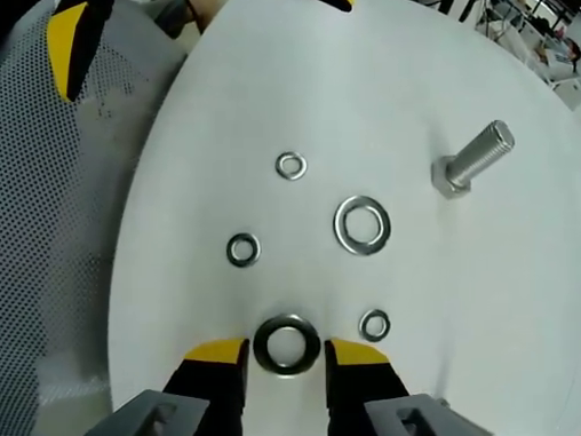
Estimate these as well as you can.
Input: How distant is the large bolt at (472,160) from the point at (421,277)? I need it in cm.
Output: Around 7.9 cm
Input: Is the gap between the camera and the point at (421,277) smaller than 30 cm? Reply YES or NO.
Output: YES
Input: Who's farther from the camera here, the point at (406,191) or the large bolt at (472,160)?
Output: The point at (406,191)
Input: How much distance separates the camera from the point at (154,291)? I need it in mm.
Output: Around 125 mm
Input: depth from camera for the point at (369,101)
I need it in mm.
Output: Around 170 mm
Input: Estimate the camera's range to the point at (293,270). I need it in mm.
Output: Around 131 mm
